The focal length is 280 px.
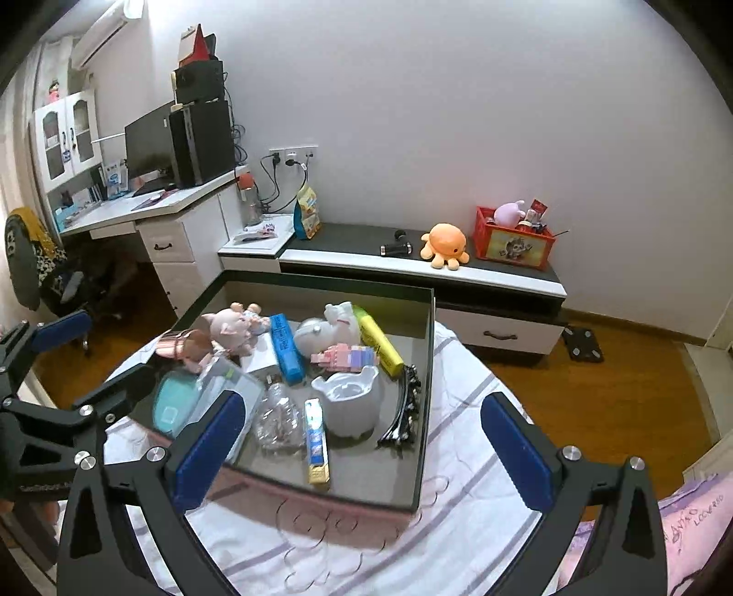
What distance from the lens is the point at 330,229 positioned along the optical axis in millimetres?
1270

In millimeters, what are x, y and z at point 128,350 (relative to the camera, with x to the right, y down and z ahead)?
(-1367, 211, 1245)

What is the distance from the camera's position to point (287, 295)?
34.9 centimetres

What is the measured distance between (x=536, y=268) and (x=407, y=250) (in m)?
0.569

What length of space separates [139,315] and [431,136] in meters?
1.978

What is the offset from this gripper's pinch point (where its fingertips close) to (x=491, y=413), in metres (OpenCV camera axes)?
(0.053, 0.004, -0.027)

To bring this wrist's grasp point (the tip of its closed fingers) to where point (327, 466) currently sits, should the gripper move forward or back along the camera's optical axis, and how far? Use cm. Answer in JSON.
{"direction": "forward", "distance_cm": 7.2}

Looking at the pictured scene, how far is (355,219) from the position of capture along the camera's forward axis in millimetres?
1310

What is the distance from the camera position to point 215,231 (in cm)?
106.6

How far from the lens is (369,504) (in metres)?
0.148

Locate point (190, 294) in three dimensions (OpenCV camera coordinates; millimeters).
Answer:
(-756, -92, 1098)

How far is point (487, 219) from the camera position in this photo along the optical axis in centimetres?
103.3

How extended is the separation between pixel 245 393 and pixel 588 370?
1547 mm

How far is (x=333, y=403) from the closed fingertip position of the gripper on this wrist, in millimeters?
93

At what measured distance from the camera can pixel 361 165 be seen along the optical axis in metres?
1.126

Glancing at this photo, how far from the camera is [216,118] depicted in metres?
0.901

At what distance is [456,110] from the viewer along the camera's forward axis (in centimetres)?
87.7

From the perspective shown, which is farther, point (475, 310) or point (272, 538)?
point (475, 310)

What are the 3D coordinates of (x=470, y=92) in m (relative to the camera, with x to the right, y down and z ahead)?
(0.443, -0.889, 0.809)

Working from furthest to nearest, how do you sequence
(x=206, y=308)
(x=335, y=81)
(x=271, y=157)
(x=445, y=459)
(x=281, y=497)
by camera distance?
(x=271, y=157) → (x=335, y=81) → (x=206, y=308) → (x=445, y=459) → (x=281, y=497)

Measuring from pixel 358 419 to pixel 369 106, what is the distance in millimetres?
1192

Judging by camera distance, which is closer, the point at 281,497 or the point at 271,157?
the point at 281,497

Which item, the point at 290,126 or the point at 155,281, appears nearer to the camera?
the point at 290,126

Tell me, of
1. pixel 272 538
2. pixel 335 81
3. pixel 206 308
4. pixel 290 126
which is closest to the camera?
pixel 272 538

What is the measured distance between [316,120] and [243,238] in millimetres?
619

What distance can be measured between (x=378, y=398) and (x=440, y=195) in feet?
3.741

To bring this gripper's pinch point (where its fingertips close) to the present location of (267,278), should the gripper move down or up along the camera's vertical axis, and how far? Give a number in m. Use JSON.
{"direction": "up", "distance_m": 0.083}
